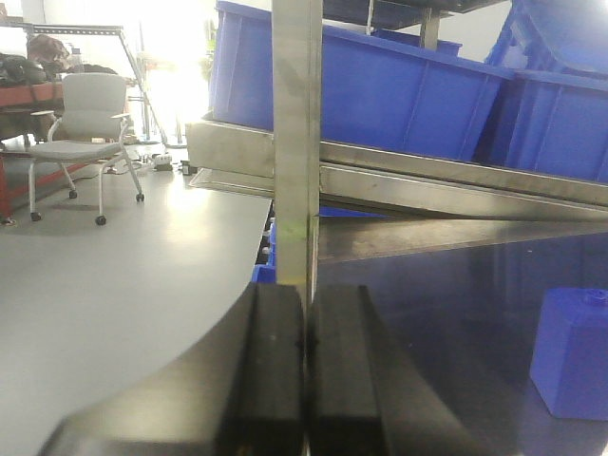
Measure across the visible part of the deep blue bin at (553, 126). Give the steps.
Actual span ~ 14.5 cm
Endpoints: (547, 172), (562, 74)
Span in the image = sqrt((562 - 547)**2 + (172 - 74)**2) = 99 px
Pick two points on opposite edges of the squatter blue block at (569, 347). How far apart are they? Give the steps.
Actual span ~ 7.9 cm
Endpoints: (569, 289), (569, 417)
Span in the image = 417 - 289 = 128 px
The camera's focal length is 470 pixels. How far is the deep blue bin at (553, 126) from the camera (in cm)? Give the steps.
Depth = focal length * actual span / span in the image = 470 * 14.5 / 99 = 68.8 cm
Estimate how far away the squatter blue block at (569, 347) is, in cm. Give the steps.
Depth = focal length * actual span / span in the image = 470 * 7.9 / 128 = 29.0 cm
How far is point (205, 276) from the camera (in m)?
1.999
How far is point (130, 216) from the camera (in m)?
2.698
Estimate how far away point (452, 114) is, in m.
0.745
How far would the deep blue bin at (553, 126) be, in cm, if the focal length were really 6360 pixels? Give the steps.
Depth = focal length * actual span / span in the image = 6360 * 14.5 / 99 = 931.5 cm
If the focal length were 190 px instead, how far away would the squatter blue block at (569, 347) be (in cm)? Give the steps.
Depth = focal length * actual span / span in the image = 190 * 7.9 / 128 = 11.7 cm
